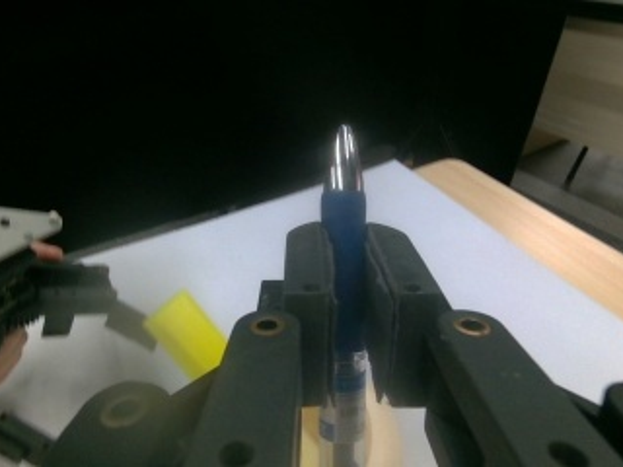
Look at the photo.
which nearer the surface at 520,143 or the surface at 304,61	the surface at 304,61
which nearer the surface at 489,67 or the surface at 333,86	the surface at 333,86
which nearer the surface at 244,304 or the surface at 366,55	the surface at 244,304
viewer distance to the surface at 524,156	191.9 centimeters
